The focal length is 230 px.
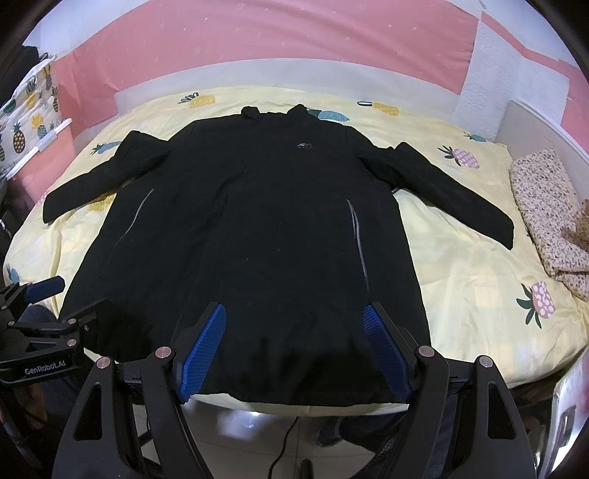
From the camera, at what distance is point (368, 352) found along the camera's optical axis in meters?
0.196

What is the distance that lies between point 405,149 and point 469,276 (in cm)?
30.5

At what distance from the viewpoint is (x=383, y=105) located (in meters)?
0.733

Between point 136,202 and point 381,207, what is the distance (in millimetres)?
399

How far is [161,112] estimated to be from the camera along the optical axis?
67.1 cm

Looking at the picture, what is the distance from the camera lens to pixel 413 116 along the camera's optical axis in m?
0.719

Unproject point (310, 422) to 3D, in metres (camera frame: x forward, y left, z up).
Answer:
(0.476, -0.046, -0.467)

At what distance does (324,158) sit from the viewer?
1.389ft

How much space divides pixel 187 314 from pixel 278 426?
49.6 centimetres

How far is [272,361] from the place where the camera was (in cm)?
19.1

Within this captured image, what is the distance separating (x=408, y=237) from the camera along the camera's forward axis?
343mm

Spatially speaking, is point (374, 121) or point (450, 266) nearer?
point (450, 266)

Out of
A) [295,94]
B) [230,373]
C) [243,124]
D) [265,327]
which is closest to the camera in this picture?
[230,373]

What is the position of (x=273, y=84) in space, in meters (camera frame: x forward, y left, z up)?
(0.750, 0.079, 0.658)

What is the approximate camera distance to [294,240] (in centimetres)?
27.8

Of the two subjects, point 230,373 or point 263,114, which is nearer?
point 230,373

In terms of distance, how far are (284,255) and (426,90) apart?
955 mm
